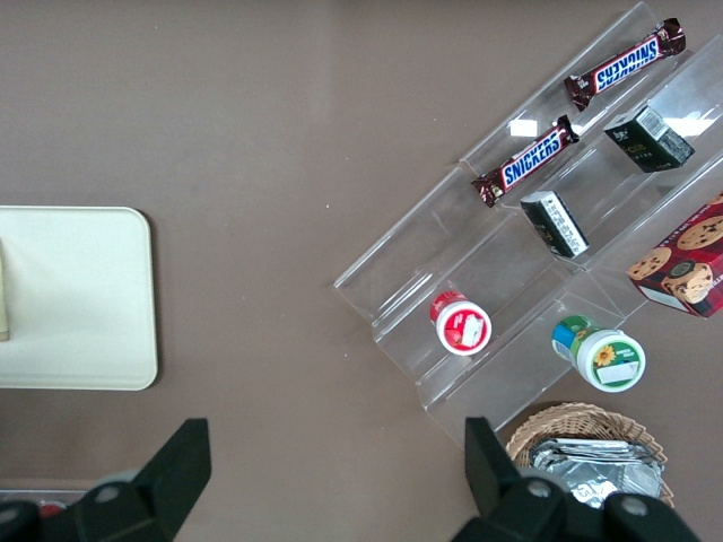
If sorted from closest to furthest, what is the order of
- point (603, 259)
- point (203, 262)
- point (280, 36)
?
point (603, 259), point (280, 36), point (203, 262)

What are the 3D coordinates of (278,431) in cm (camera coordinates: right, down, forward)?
(-12.9, 23.6, 64.5)

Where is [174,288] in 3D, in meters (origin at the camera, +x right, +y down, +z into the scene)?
(-0.266, 0.029, 0.617)

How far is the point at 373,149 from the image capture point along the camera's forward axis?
0.58 m

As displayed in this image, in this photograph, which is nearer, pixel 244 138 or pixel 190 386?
pixel 244 138

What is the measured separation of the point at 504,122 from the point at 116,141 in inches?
19.88

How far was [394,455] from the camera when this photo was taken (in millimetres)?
646

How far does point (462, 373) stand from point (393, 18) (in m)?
0.44

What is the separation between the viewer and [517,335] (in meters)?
0.53

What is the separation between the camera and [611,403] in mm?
628

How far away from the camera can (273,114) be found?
58.1 centimetres

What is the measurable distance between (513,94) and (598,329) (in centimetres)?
32.8

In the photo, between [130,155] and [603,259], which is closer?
[603,259]

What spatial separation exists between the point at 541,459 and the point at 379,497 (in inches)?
9.35

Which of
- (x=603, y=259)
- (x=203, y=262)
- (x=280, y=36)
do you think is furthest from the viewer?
(x=203, y=262)

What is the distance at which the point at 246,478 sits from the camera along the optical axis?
2.157ft

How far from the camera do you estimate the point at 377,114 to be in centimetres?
57.8

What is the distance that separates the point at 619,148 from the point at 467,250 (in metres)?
0.21

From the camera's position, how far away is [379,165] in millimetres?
588

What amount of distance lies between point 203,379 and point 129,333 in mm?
120

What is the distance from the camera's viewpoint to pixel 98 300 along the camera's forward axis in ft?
2.04

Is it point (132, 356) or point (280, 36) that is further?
point (132, 356)

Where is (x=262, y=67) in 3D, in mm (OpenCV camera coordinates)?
(-135, -256, 573)
